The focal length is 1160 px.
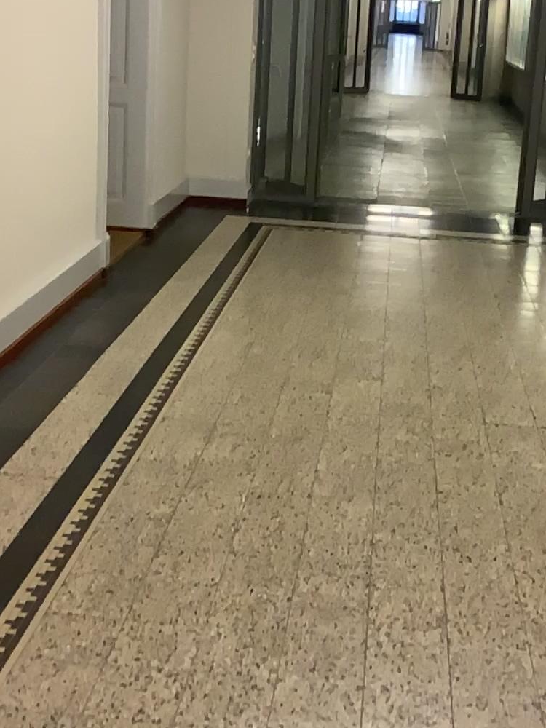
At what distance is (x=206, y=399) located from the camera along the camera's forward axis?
178 inches

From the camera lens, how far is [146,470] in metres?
3.85

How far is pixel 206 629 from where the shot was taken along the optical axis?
2.95 m

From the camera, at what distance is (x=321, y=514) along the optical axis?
360 cm

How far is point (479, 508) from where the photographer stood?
3688 millimetres

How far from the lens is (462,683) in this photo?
2.77m

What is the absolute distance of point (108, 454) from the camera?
396 cm

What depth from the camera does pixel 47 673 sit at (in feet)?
9.01
